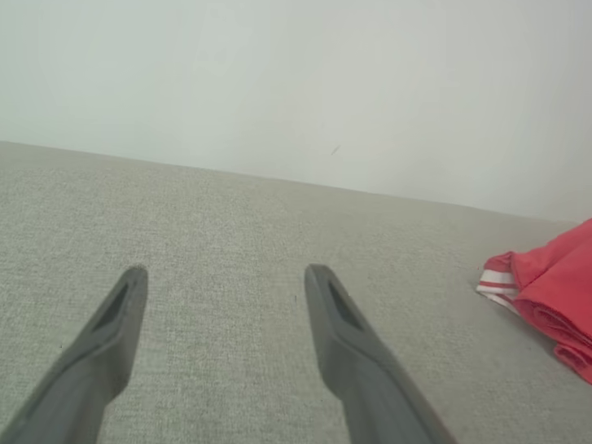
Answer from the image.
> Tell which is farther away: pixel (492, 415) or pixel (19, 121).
pixel (19, 121)
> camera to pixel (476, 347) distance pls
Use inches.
10.7 inches
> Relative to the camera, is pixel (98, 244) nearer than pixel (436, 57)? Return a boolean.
true
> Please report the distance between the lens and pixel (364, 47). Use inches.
23.1 inches
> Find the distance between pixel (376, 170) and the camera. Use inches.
26.7 inches
